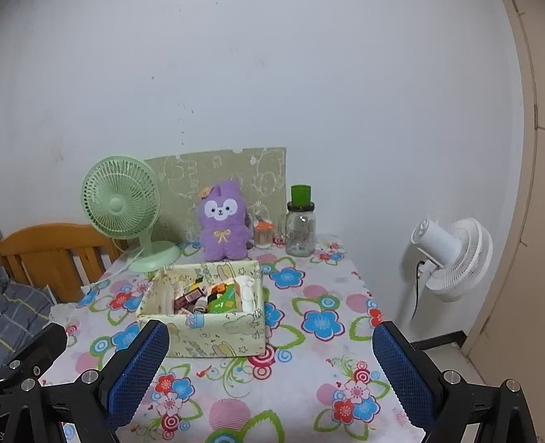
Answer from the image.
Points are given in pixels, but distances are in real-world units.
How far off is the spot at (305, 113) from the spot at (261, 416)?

72.3 cm.

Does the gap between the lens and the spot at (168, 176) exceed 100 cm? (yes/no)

No.

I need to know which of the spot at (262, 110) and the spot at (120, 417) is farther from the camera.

The spot at (262, 110).

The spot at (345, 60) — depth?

62.7 cm.

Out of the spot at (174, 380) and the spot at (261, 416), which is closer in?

The spot at (261, 416).

